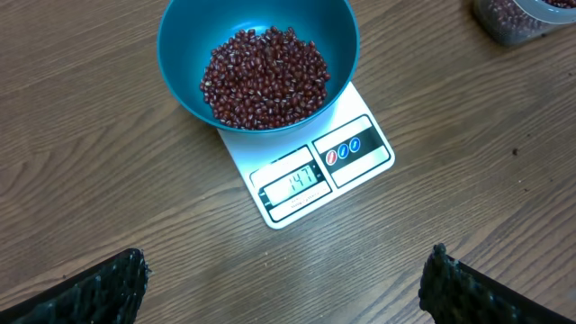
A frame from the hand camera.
Q: Could you estimate how far the display at (299, 180) is from the fingertips of the gripper?
A: 204 millimetres.
Q: What's the left/right, up/down, in/out move that gets the jaws onto the bowl at (201, 22)?
A: 85 millimetres to the left, 70 millimetres up and 241 millimetres forward.
